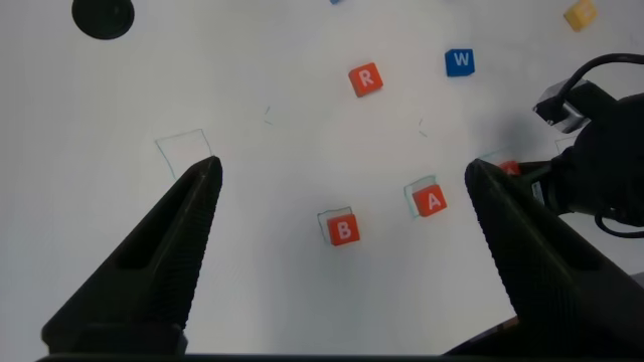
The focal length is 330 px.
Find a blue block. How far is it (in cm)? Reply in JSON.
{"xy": [461, 61], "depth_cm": 39.5}
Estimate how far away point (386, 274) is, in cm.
37.9
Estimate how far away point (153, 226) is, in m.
0.088
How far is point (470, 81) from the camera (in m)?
0.413
